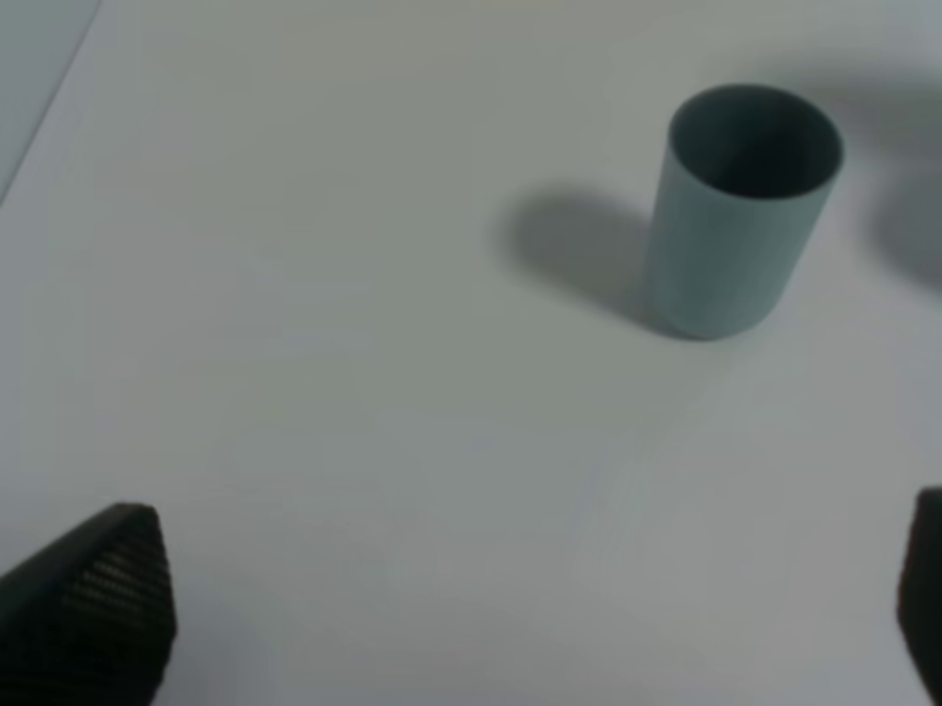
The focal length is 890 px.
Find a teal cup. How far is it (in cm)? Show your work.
Position in the image: (754, 158)
Endpoints: (720, 337), (766, 87)
Span in pixels = √((766 - 720)² + (337 - 87)²) = 254 px
Physical span ≈ 11.2 cm
Depth = focal length · physical span / span in pixels = 890 · 11.2 / 254 = 39.2 cm
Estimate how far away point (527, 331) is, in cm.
42.4
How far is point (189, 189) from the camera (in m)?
0.484
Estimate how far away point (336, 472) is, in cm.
38.1
